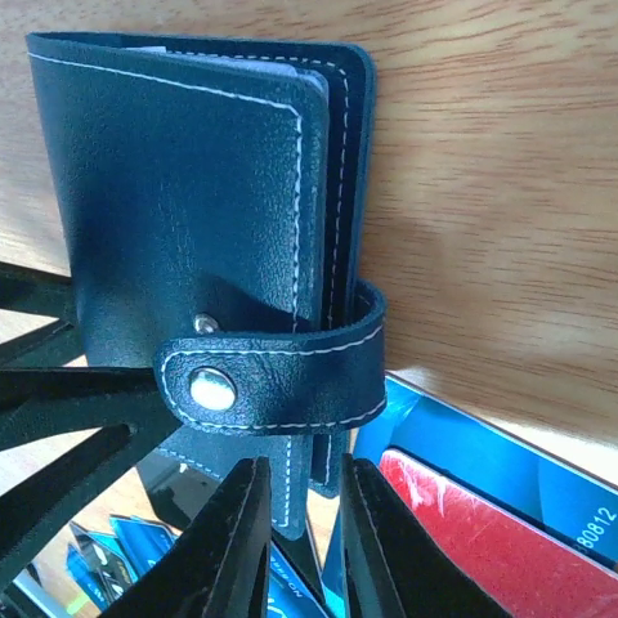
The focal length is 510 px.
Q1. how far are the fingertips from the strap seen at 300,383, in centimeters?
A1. 2.4cm.

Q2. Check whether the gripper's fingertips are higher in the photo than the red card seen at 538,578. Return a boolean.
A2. True.

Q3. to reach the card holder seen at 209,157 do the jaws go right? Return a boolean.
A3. false

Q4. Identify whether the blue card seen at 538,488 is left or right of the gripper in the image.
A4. Should be right.

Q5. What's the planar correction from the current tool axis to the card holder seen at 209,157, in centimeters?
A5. Shift 1.6cm left and 5.8cm up.

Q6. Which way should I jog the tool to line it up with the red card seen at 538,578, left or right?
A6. Hmm, right.

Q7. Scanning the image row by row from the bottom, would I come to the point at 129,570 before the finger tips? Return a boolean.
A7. True.

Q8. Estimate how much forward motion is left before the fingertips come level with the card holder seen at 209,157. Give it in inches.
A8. Around 0.6in to go.

